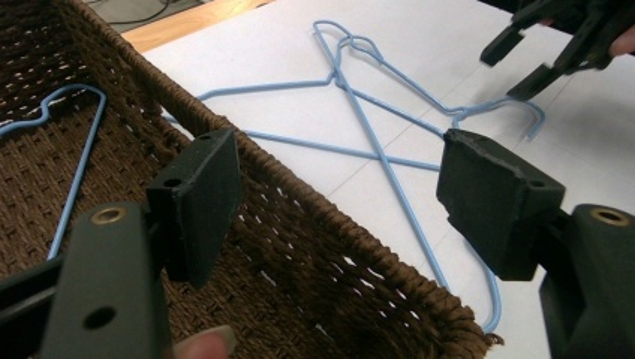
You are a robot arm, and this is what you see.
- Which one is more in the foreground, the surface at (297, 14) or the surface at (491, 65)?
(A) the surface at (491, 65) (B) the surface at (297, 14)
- A
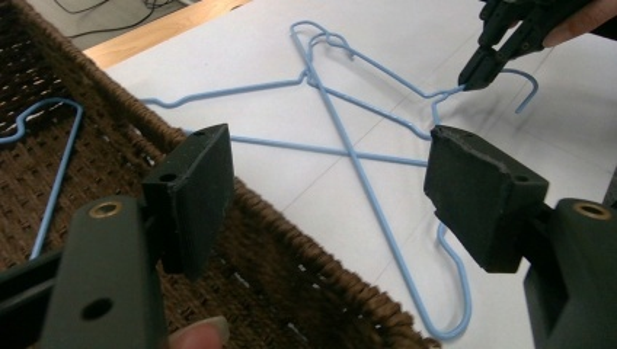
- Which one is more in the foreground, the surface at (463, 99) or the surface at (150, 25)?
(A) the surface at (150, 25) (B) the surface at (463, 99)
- B
